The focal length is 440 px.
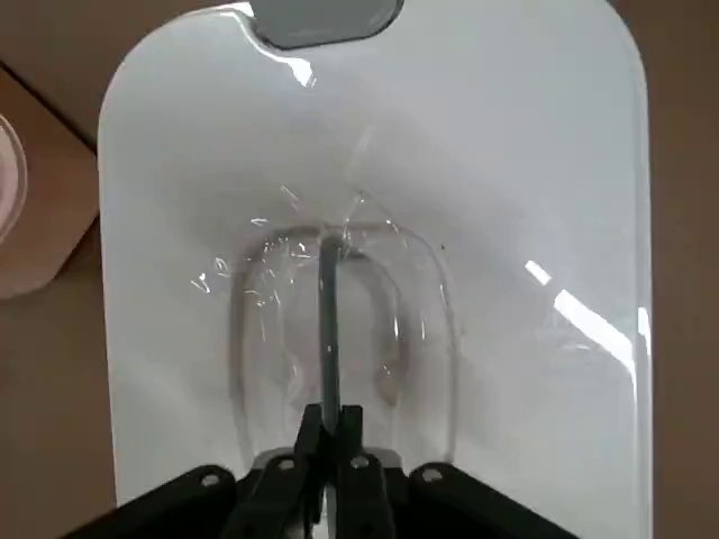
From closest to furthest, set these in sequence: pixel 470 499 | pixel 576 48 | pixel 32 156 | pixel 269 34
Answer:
pixel 470 499 → pixel 576 48 → pixel 269 34 → pixel 32 156

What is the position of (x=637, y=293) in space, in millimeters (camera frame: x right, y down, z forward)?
(104, 8, 162)

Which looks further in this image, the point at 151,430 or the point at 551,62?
the point at 151,430

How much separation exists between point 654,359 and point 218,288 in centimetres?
32.7

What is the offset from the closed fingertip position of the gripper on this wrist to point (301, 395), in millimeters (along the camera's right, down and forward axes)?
(-18, 1, 40)

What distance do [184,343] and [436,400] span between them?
0.376ft

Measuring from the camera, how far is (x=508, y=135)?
16.5 cm

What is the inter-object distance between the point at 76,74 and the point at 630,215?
53.9 centimetres

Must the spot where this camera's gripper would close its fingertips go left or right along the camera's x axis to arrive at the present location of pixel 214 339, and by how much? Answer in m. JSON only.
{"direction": "left", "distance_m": 0.059}

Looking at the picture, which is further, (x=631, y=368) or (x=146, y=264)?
(x=146, y=264)

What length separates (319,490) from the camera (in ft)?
0.397

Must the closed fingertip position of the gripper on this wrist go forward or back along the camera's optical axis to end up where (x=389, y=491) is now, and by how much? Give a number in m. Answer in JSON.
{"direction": "back", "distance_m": 0.055}

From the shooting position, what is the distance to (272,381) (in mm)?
199

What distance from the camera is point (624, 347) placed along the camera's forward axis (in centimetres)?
16.5

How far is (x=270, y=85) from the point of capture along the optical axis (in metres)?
0.179

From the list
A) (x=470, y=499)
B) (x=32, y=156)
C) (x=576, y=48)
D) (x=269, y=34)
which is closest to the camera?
(x=470, y=499)

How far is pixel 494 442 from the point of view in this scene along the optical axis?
0.174m

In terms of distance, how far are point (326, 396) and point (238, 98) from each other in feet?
0.415

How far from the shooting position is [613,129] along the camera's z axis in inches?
6.25

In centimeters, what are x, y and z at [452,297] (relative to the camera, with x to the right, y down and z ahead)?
(3.8, 1.1, 18.1)

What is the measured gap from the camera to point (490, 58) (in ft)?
0.536

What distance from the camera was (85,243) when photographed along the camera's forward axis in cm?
49.4

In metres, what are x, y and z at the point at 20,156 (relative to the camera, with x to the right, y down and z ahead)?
(-0.282, -0.095, 0.358)

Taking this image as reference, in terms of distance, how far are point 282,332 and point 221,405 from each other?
0.044m

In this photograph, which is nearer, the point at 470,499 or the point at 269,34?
the point at 470,499

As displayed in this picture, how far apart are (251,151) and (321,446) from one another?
124 millimetres

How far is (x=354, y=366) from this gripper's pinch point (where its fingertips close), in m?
0.038
